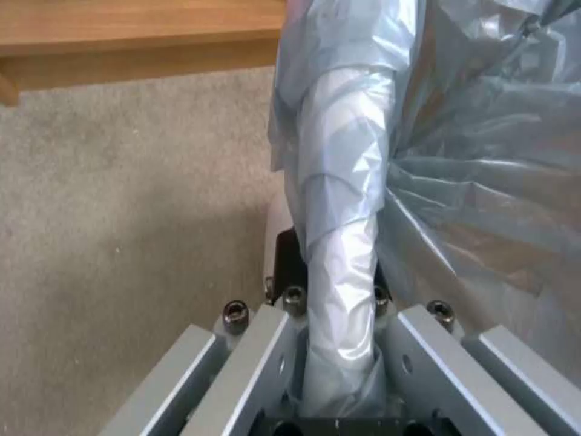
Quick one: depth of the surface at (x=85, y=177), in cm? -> That's 35.9 cm.
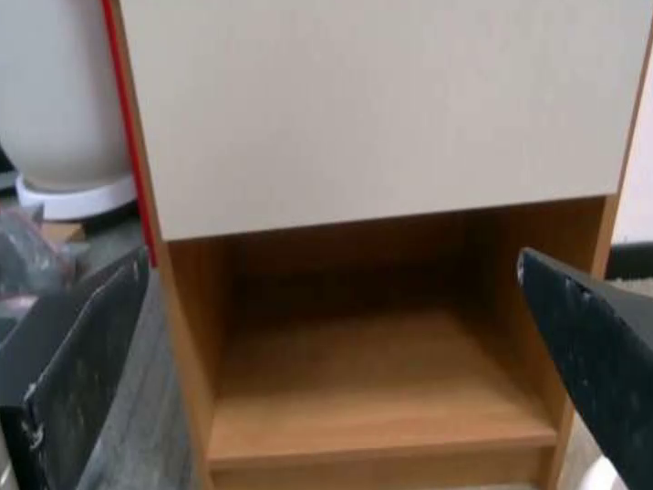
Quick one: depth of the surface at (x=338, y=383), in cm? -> That's 54.6 cm.
